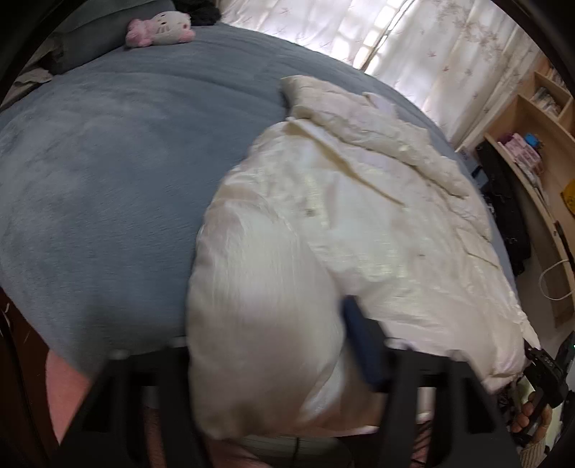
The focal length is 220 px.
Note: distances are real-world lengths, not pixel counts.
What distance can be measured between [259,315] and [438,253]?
260mm

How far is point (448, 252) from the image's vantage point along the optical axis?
0.846ft

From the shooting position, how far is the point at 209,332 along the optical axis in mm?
84

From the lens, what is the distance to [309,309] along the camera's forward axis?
9.4cm

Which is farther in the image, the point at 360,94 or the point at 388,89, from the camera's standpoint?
the point at 388,89

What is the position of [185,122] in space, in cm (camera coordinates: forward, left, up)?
(21.7, 12.5, 14.7)

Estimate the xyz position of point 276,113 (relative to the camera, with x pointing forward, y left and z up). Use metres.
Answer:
(0.298, 0.018, 0.201)

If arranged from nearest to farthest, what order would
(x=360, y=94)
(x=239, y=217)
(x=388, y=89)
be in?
(x=239, y=217) < (x=360, y=94) < (x=388, y=89)

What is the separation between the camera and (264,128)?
10.30 inches

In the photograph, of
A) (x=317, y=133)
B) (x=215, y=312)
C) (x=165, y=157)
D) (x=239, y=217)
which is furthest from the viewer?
(x=317, y=133)

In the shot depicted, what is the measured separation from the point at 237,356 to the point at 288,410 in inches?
1.26

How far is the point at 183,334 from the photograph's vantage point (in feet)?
0.356

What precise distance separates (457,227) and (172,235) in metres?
0.434

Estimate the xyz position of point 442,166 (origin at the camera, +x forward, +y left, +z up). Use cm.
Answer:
(33.5, -30.2, 15.2)

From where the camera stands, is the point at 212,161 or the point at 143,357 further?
the point at 212,161

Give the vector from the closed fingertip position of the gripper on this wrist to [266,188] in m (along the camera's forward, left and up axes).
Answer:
(0.041, 0.017, 0.079)

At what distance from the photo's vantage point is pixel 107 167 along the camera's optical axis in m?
0.143

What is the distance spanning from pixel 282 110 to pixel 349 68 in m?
0.912

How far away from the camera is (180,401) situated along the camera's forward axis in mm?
48

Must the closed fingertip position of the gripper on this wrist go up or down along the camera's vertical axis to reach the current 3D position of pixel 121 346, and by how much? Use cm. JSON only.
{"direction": "down", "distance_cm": 2.3}

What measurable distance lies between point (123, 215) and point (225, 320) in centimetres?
11.9

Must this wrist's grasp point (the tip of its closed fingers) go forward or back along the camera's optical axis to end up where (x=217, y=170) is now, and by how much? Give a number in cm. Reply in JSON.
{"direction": "forward", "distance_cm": 6.4}

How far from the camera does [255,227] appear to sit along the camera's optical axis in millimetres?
117

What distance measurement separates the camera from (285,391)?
7.4 cm

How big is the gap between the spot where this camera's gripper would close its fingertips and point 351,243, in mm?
79

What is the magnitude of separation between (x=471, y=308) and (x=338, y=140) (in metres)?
0.299

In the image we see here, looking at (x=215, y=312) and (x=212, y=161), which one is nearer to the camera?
(x=215, y=312)
